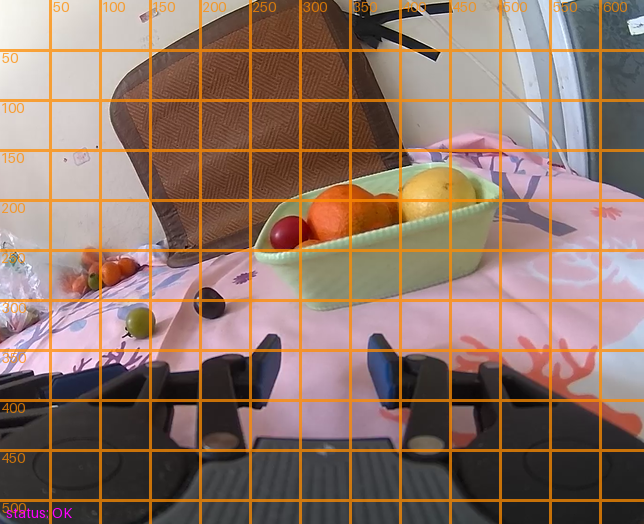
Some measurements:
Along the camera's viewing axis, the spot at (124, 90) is 43.2 cm out.
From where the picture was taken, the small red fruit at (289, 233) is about 25.1 cm away.
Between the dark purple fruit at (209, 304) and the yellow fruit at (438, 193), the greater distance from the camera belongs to the dark purple fruit.
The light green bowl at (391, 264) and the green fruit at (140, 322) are 21.4 cm apart.
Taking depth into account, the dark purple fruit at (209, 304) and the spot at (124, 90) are 40.3 cm apart.
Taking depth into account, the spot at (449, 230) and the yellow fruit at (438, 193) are 3.9 cm apart.
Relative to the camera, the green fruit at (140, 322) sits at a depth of 26.9 cm.
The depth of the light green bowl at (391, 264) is 21.3 cm.
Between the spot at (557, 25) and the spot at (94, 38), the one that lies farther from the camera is the spot at (94, 38).
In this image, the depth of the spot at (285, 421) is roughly 15.8 cm.
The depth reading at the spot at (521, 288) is 19.2 cm.
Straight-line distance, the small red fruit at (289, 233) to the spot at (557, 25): 47.0 cm.
